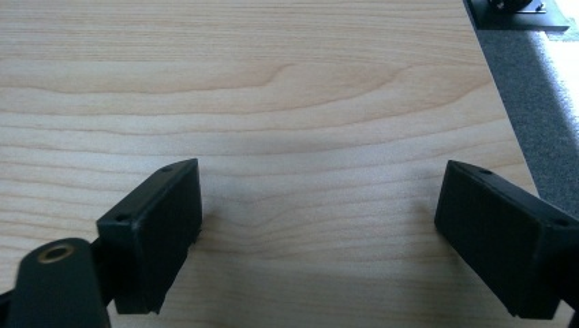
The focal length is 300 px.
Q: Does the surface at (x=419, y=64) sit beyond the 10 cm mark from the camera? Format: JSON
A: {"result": true}
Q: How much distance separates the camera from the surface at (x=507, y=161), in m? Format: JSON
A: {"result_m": 0.116}
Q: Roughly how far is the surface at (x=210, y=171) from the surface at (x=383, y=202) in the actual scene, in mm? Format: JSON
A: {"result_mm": 65}
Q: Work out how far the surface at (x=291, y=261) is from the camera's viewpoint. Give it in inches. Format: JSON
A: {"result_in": 3.9}
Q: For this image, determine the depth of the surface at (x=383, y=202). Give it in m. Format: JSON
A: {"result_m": 0.108}
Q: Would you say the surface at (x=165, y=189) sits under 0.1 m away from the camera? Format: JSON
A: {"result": true}
